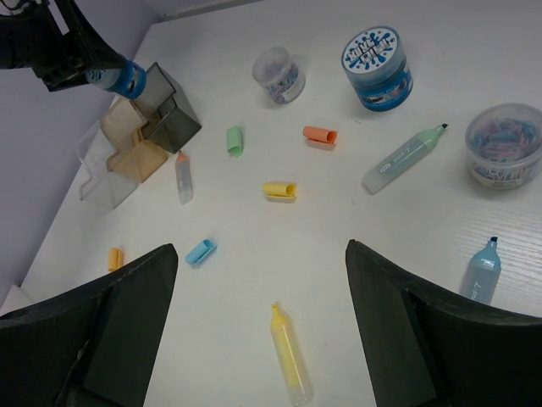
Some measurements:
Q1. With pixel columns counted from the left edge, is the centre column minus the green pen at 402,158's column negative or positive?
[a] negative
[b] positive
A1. [a]

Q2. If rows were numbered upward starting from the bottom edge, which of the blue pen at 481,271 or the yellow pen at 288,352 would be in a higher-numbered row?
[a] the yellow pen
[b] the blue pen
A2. [b]

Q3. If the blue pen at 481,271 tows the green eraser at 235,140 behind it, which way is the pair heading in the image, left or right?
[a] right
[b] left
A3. [a]

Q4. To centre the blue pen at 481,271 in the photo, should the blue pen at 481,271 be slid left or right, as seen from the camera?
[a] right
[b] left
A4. [b]

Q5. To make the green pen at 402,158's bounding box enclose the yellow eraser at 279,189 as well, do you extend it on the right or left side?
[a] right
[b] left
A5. [b]

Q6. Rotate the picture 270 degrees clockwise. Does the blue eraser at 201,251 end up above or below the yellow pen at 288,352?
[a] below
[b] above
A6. [a]

